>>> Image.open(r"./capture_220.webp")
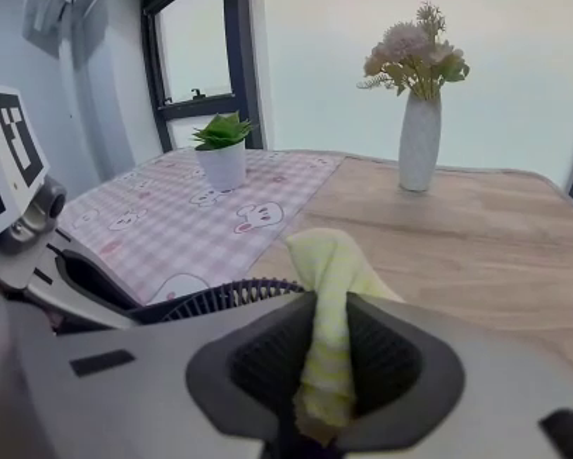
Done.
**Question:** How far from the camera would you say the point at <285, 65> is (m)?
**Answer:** 0.865 metres

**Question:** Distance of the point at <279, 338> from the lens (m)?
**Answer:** 0.083 metres

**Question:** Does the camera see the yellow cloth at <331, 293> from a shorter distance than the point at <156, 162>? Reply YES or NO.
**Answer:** YES

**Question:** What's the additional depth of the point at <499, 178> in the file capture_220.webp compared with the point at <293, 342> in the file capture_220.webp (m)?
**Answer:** 0.247 metres

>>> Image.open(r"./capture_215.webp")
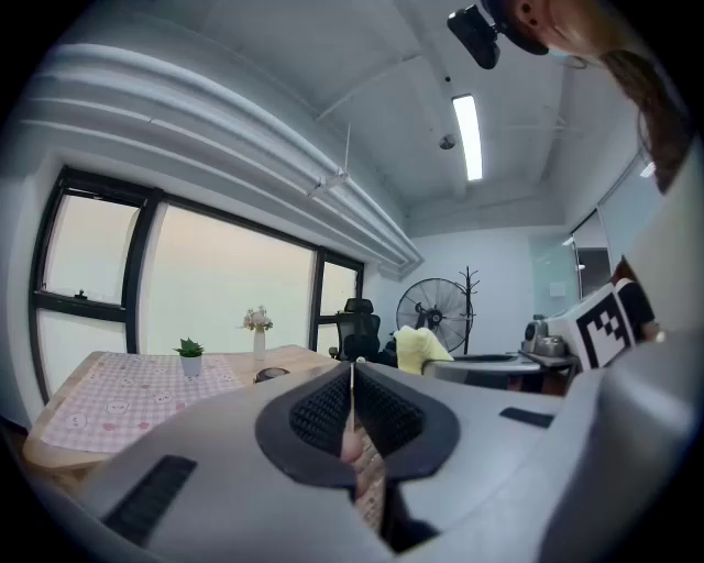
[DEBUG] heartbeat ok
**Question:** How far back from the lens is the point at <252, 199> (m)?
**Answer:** 1.083 metres

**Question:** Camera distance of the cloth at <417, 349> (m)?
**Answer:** 0.145 metres

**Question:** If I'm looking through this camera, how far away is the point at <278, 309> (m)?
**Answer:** 1.631 metres

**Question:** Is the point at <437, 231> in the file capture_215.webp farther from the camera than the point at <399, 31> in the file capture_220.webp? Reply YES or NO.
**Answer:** YES

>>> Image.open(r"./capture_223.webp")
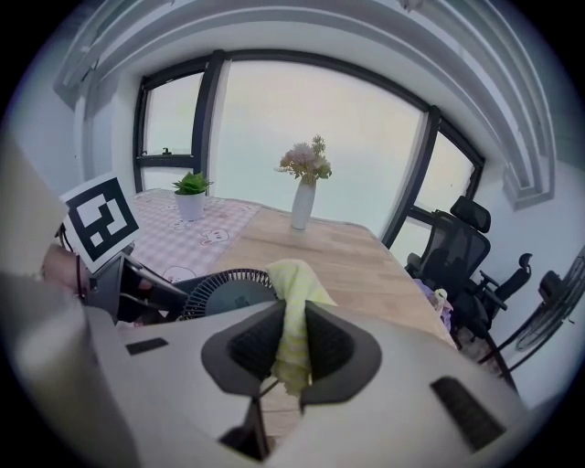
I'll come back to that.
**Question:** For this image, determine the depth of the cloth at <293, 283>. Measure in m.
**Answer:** 0.109 metres

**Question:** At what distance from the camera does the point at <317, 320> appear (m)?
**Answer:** 0.085 metres

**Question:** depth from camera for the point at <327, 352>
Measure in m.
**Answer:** 0.070 metres

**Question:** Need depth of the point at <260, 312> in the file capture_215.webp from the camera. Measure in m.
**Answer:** 0.909 metres

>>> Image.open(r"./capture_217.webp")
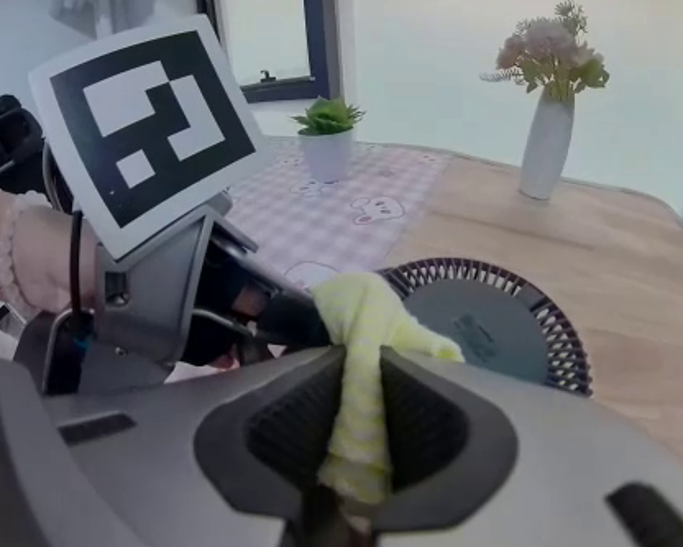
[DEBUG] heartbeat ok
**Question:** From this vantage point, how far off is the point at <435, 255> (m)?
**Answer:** 0.290 metres

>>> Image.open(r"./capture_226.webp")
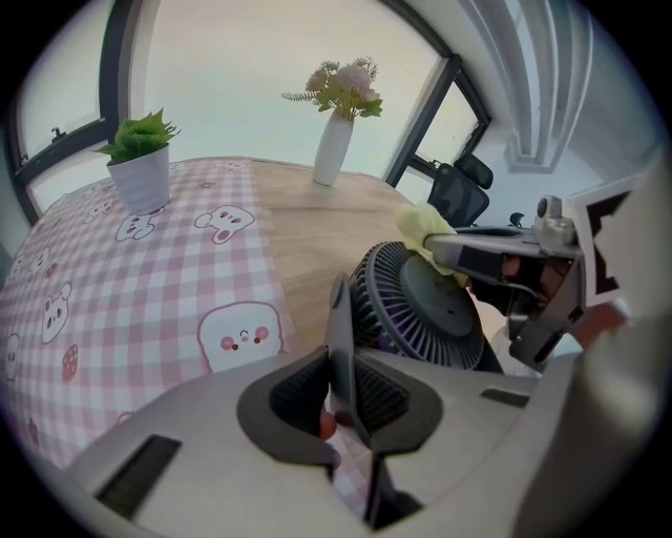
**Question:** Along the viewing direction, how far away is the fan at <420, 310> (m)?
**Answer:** 0.117 metres

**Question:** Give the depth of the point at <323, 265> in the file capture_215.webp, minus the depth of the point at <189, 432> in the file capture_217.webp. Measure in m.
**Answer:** 1.984 metres

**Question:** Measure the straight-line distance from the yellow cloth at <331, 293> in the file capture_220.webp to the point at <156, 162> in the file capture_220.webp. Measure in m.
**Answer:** 0.895 metres

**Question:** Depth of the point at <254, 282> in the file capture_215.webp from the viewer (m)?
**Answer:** 1.441 metres

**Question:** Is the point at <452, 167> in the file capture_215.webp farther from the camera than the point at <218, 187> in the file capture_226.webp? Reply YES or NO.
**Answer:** YES

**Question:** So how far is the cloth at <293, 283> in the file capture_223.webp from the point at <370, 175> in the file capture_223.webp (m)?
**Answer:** 1.135 metres

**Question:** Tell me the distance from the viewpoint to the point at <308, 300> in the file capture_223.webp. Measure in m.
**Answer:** 0.104 metres

